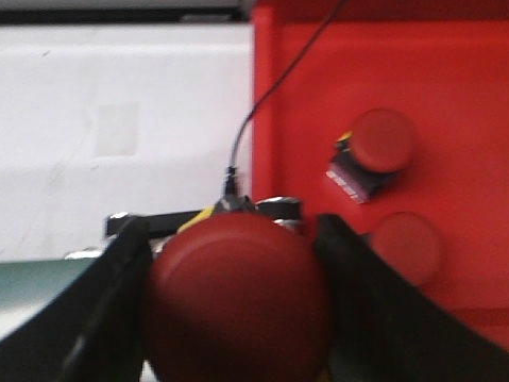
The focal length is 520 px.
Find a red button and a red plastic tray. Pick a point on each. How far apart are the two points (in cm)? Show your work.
Red button: pixel (382, 139), depth ≈ 29.8 cm
Red plastic tray: pixel (474, 62), depth ≈ 40.3 cm
Offset in the image plane ≈ 11.4 cm
Depth offset = 40.3 - 29.8 = 10.5 cm
Total distance = √(offset in the image plane² + depth offset²) = √(11.4² + 10.5²) = 15.5 cm
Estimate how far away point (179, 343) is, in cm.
8.8
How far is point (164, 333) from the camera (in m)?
0.089
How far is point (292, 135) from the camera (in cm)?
38.1
